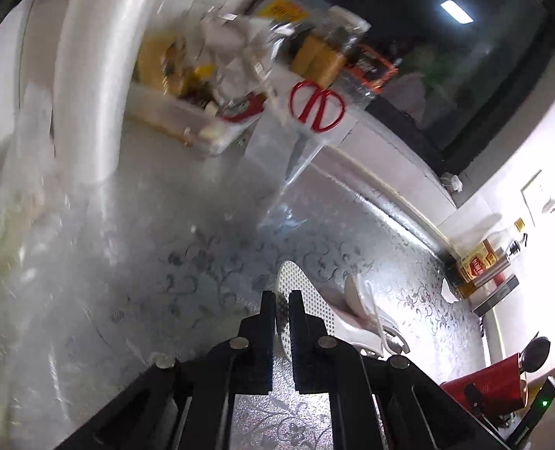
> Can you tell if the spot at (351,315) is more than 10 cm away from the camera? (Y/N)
Y.
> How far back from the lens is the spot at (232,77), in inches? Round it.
Roughly 11 in.
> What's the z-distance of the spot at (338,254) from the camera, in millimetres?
Roughly 305 mm from the viewpoint.
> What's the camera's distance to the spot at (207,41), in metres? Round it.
Maybe 0.26 m.
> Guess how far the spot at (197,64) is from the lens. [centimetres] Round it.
The depth is 32 cm.
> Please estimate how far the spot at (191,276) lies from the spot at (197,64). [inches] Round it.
About 14 in apart.
